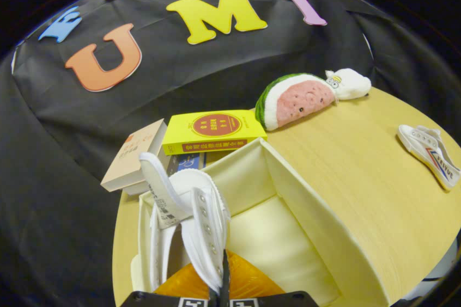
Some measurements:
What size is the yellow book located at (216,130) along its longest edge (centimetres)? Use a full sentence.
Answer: In the real world, the longest dimension of the yellow book located at (216,130) is about 26.1 cm.
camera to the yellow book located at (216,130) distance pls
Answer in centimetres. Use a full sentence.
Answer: As far as I can tell, the yellow book located at (216,130) is 44.0 cm from the camera.
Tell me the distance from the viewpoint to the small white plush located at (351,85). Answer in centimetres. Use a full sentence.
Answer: The distance between the lens and the small white plush located at (351,85) is 40.0 cm.
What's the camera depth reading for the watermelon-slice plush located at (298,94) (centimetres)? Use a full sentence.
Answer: The estimated depth of the watermelon-slice plush located at (298,94) from the camera is 40.9 cm.
